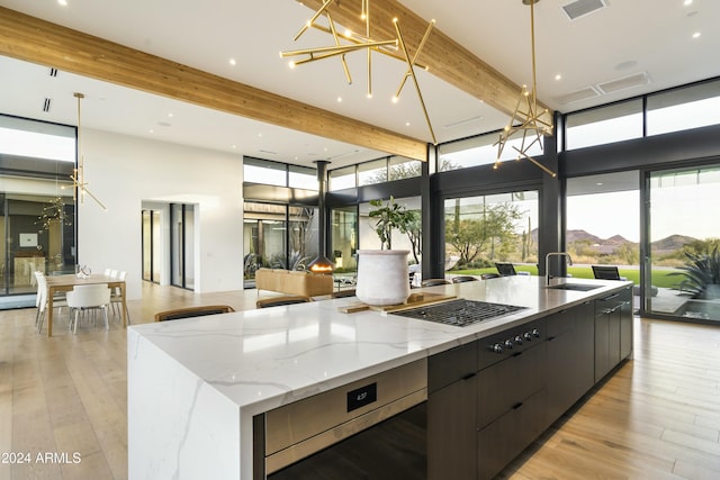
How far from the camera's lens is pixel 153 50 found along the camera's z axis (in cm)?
438

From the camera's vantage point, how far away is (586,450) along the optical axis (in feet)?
7.12

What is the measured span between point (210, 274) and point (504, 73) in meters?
8.05

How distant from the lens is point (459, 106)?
625cm

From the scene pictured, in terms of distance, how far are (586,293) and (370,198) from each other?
7.89 m

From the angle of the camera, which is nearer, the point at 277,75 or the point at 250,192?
the point at 277,75

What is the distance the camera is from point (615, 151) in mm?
6090

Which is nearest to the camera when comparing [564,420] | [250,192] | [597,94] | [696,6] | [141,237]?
[564,420]

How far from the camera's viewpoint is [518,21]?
391 cm

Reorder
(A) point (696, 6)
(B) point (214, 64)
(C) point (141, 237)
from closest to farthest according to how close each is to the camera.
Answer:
(A) point (696, 6)
(B) point (214, 64)
(C) point (141, 237)

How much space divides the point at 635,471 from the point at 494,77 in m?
4.82

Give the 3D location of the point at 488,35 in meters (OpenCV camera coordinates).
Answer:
(1.51, -2.40, 4.20)

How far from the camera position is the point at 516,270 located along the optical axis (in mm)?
7504

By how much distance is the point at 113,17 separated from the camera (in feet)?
12.2

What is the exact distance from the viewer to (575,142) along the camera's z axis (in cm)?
662

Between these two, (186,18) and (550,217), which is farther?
(550,217)

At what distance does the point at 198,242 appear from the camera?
30.3 ft

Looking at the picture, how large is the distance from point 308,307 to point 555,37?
4324mm

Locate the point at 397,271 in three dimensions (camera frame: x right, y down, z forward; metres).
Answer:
(0.21, 0.18, 2.03)

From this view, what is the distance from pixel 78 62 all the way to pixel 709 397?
22.7ft

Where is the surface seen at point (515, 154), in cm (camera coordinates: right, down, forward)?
(327, -179, 750)

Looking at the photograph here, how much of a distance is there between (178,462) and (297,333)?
0.59m
